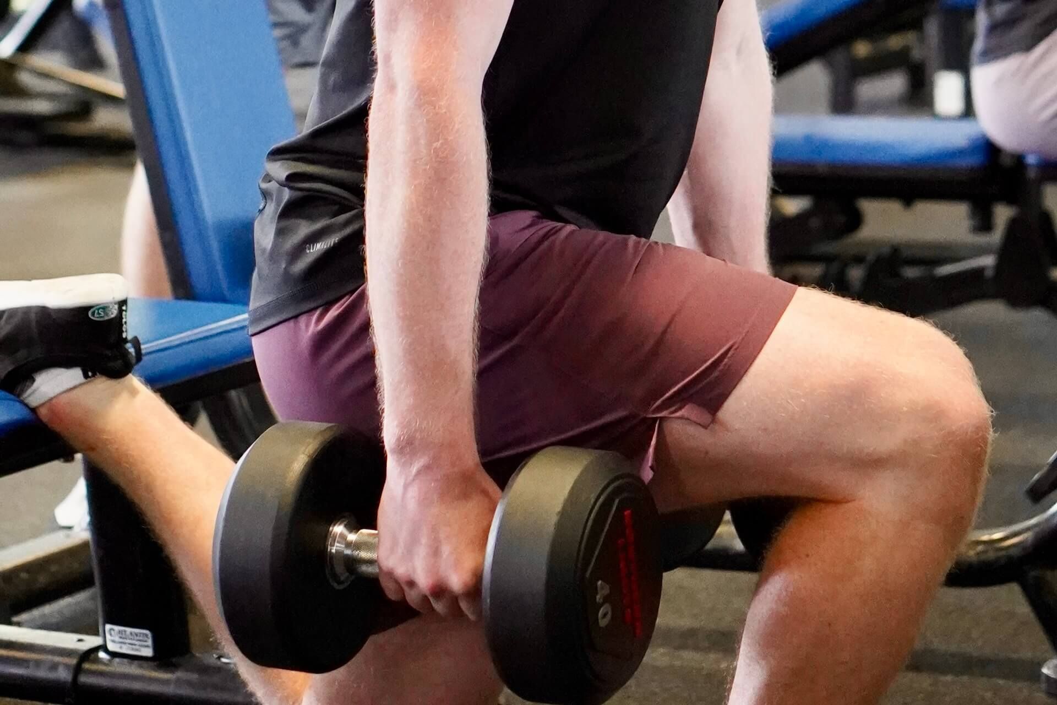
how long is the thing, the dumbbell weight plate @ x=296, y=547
0.16 m

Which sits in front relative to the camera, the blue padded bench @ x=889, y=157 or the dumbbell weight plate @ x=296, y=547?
the dumbbell weight plate

